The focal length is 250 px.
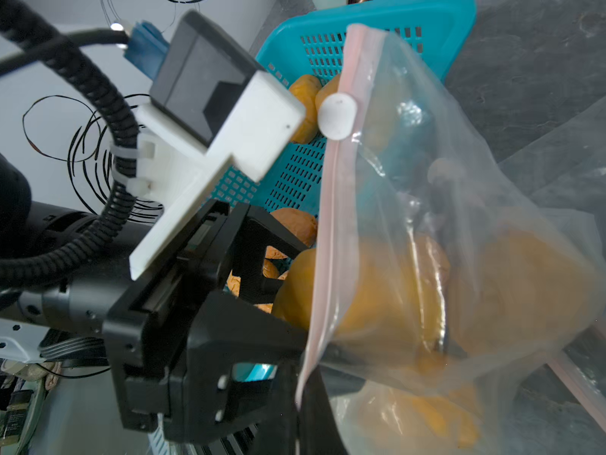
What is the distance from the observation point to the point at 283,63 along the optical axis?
36.0cm

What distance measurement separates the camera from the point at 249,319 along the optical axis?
9.7 centimetres

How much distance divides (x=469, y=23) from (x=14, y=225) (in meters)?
0.280

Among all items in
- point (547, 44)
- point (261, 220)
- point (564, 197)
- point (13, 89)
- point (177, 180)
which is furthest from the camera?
point (13, 89)

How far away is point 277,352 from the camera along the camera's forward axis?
0.321 feet

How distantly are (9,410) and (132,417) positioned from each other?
0.916 metres

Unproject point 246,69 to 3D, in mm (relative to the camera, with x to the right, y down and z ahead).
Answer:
(-18, -46, 78)

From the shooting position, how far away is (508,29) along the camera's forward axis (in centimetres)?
27.5

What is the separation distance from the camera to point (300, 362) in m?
0.102

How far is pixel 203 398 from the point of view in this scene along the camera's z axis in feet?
0.319

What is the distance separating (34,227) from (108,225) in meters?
0.039

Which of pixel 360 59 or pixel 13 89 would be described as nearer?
pixel 360 59

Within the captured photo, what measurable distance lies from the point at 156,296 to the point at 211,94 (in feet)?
0.230

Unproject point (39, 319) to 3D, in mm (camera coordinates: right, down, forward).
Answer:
(-121, 39, 113)

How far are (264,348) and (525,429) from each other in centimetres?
20.4

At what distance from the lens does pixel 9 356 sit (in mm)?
290

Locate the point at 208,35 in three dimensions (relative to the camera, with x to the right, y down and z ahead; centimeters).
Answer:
(-2.8, -5.4, 7.6)

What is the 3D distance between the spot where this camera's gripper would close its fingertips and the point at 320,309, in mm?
27

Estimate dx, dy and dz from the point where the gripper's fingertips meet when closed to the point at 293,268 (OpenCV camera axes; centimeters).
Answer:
(-0.3, -3.1, 3.3)

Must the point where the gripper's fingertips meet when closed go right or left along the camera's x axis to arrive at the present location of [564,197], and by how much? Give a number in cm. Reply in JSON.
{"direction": "right", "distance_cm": 20.4}

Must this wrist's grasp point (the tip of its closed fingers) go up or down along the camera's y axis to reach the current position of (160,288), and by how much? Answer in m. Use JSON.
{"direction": "up", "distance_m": 0.028}

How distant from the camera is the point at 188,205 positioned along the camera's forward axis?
92 millimetres

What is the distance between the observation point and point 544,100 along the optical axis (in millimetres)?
234

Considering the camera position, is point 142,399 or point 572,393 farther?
point 572,393

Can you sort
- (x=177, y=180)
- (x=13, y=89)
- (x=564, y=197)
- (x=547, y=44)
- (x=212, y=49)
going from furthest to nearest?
(x=13, y=89) > (x=547, y=44) > (x=564, y=197) > (x=177, y=180) > (x=212, y=49)

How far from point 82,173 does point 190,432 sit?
2.109 feet
